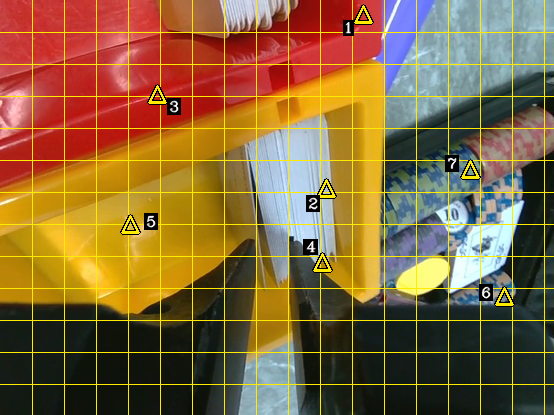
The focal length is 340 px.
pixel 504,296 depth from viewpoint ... 344 mm
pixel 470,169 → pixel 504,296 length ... 207 mm
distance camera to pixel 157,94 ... 84 mm
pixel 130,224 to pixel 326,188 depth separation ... 31 mm
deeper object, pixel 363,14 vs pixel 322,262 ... Pixel 322,262
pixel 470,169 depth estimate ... 212 mm
